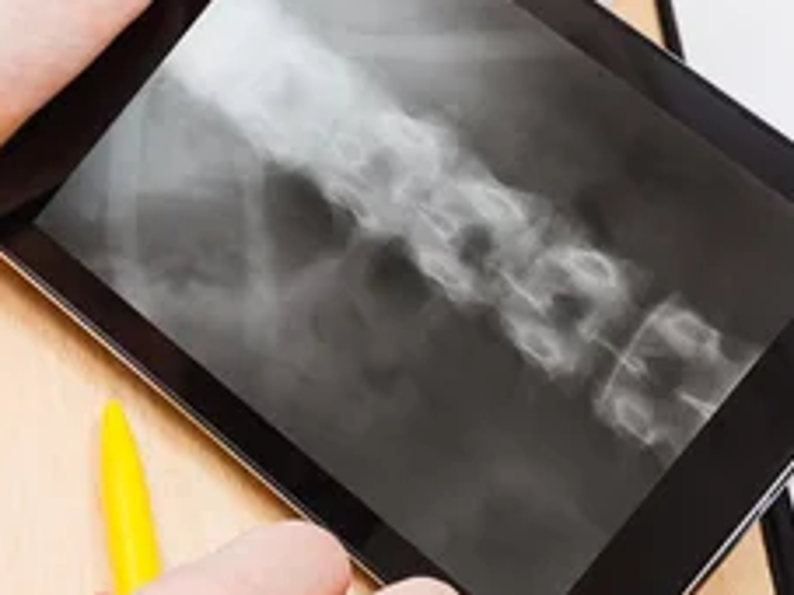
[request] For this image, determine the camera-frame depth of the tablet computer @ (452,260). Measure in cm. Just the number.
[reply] 81
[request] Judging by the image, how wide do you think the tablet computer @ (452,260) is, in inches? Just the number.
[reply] 6
